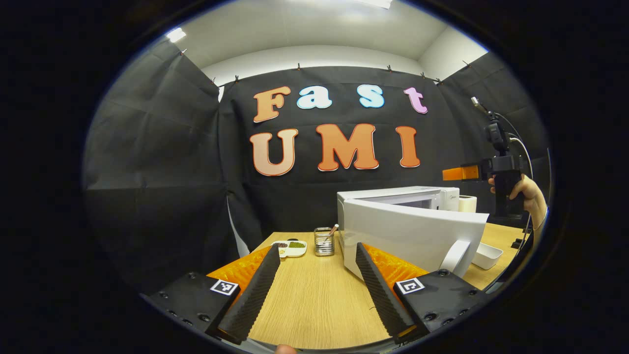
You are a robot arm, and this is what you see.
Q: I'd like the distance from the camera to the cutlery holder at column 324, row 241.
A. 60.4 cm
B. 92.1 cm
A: A
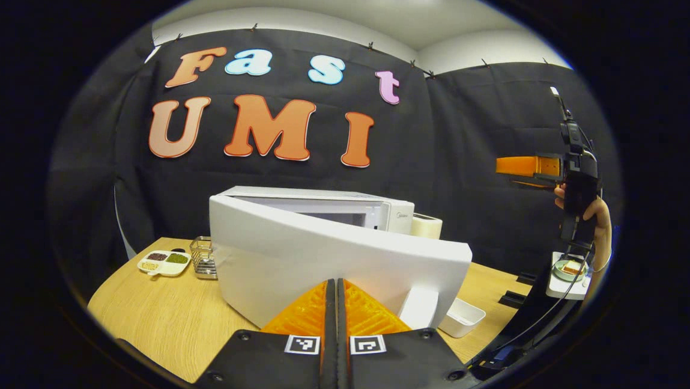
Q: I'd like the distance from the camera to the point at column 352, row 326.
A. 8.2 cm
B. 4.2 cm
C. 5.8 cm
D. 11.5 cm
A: A
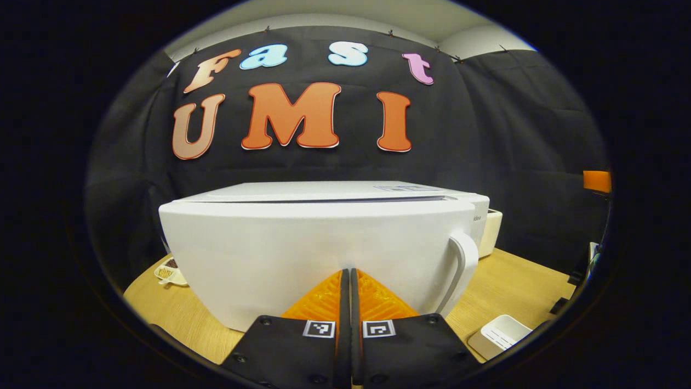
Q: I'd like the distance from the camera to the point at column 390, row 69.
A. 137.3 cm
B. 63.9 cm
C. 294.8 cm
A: B
